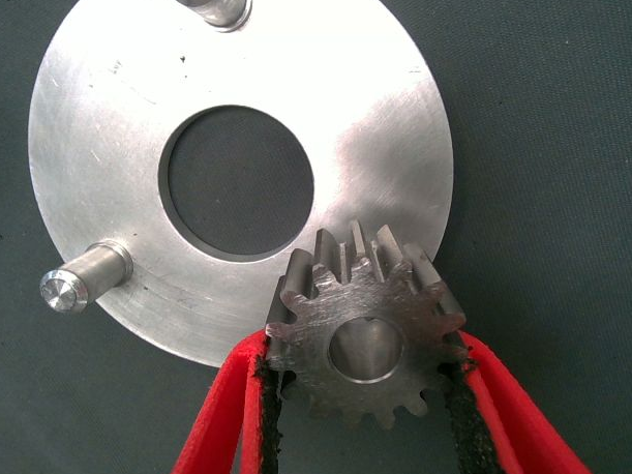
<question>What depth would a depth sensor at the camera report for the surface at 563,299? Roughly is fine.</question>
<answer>5 inches</answer>
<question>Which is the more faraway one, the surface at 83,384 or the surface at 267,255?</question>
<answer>the surface at 83,384</answer>
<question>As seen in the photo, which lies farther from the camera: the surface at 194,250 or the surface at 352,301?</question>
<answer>the surface at 194,250</answer>
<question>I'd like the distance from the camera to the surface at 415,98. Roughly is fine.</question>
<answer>5 inches</answer>
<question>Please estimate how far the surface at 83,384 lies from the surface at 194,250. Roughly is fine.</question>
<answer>3 inches</answer>
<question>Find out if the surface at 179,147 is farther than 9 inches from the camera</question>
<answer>nope</answer>
